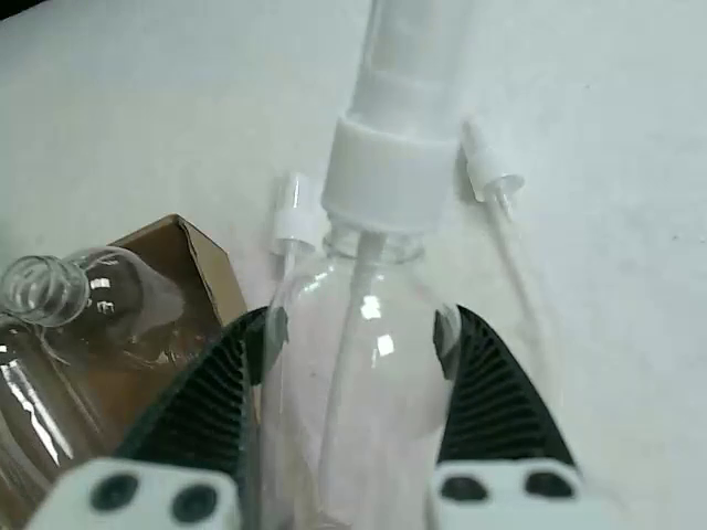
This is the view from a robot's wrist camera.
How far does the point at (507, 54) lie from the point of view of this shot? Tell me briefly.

28.2 cm or so.

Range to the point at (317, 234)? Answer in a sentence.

The depth is 25.4 cm.

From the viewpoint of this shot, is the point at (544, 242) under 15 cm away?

No.

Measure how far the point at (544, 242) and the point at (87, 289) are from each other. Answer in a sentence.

It's about 19.3 cm.

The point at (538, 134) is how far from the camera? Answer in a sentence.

I'd say 26.1 cm.

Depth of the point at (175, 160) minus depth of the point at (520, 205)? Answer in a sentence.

The point at (175, 160) sits 4.7 cm further back.

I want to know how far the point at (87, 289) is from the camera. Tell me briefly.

Close to 15.8 cm.

